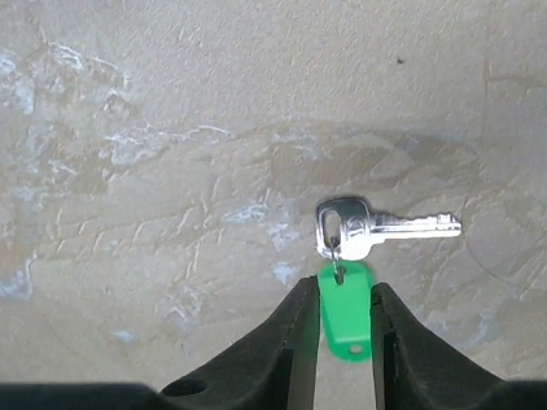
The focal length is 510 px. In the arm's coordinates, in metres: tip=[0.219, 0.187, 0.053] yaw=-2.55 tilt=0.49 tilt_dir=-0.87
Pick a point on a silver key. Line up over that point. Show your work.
Silver key: at (363, 229)
Where the gripper would land: (351, 242)
Offset right in the image ~ 0.004 m
Offset up in the image ~ 0.006 m
Image right, in the arm's axes = (cos(yaw), sin(yaw)) = (cos(-2.55), sin(-2.55)) = (-0.830, -0.558)
Image up, in the arm's axes = (-sin(yaw), cos(yaw)) = (0.558, -0.830)
Move = offset right * image right + offset up * image up = 0.004 * (-0.830, -0.558) + 0.006 * (0.558, -0.830) = (0.000, -0.007) m
Goal = tip + move = (0.219, 0.187) + (0.000, -0.007) = (0.219, 0.180) m
Distance to move = sqrt(0.000**2 + (-0.007)**2) = 0.007 m
Lined up already (within 0.02 m)? 0.007 < 0.02, so yes
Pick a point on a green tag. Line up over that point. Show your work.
Green tag: at (344, 301)
Where the gripper would land: (351, 242)
Offset right in the image ~ -0.003 m
Offset up in the image ~ -0.024 m
Image right, in the arm's axes = (cos(yaw), sin(yaw)) = (cos(-2.55), sin(-2.55)) = (-0.830, -0.558)
Image up, in the arm's axes = (-sin(yaw), cos(yaw)) = (0.558, -0.830)
Move = offset right * image right + offset up * image up = -0.003 * (-0.830, -0.558) + (-0.024) * (0.558, -0.830) = (-0.011, 0.022) m
Goal = tip + move = (0.219, 0.187) + (-0.011, 0.022) = (0.208, 0.209) m
Distance to move = sqrt((-0.011)**2 + 0.022**2) = 0.025 m
Lined up already (within 0.02 m)? 0.025 >= 0.02, so no
